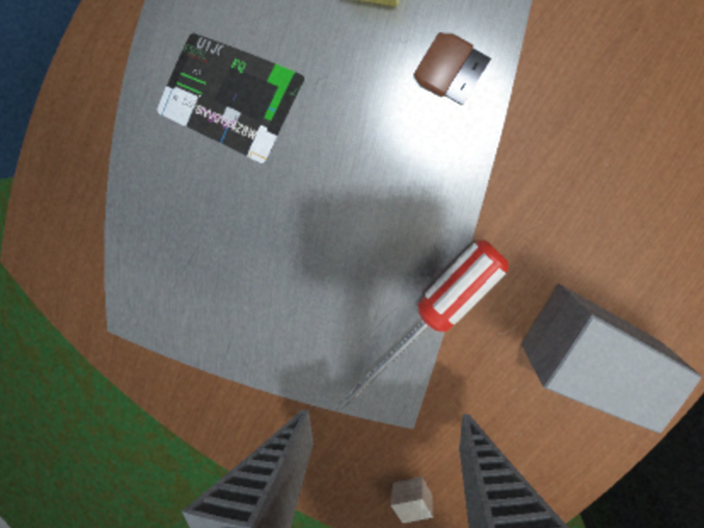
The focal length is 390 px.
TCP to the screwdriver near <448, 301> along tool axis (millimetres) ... 60
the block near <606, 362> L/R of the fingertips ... right
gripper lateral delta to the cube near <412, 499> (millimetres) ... right 11
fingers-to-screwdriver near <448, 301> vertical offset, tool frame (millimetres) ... up 34
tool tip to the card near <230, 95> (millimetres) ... 192
